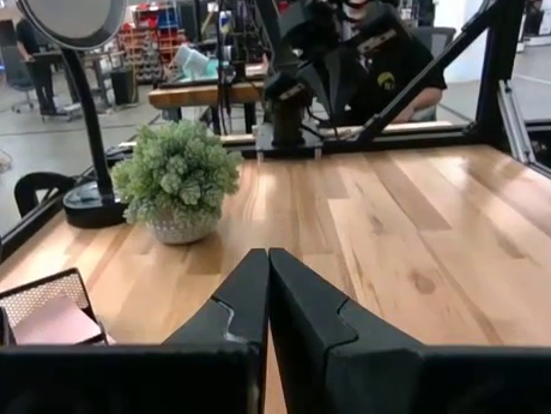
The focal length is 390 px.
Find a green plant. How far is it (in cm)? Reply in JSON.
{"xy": [176, 179], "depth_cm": 39.5}
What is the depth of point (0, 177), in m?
3.47
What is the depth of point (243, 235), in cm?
47.9
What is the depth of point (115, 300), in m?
0.39
